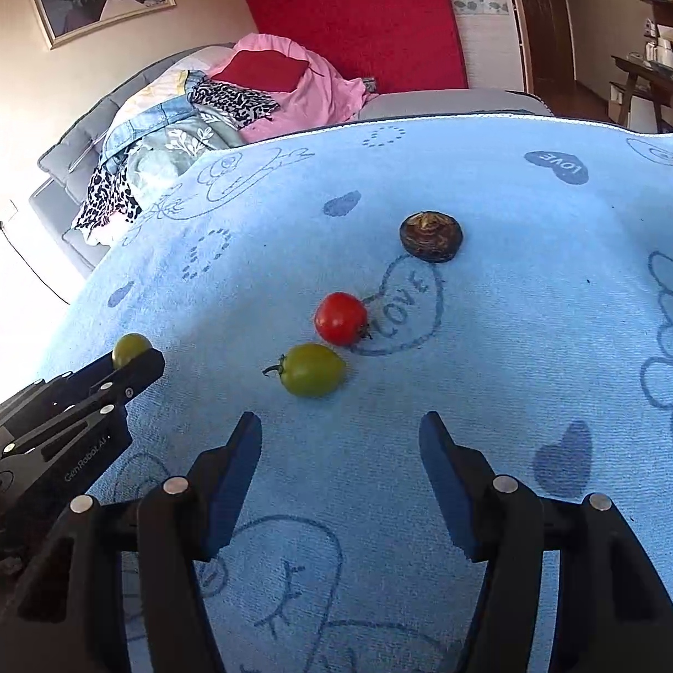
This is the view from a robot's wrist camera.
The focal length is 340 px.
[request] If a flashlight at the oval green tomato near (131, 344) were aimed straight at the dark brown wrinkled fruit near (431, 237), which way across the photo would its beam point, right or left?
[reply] right
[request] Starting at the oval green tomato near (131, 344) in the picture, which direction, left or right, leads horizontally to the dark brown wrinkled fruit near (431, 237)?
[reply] right
